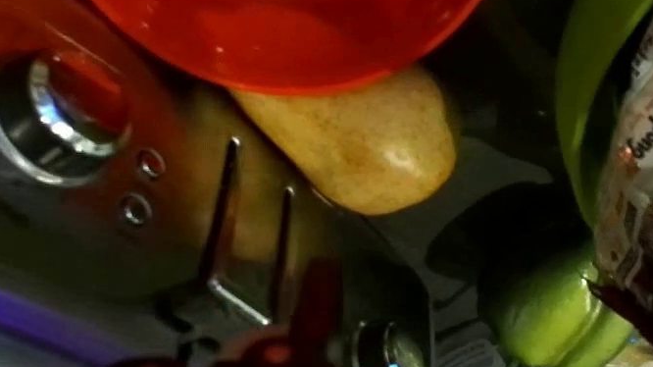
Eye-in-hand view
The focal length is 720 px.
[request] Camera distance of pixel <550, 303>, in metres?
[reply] 0.337 metres
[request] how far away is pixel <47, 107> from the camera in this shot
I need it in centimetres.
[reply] 20.3 centimetres
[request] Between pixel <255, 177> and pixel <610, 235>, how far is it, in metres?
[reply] 0.136 metres
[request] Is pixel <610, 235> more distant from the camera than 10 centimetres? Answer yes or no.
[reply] yes
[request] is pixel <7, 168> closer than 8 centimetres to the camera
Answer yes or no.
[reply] no
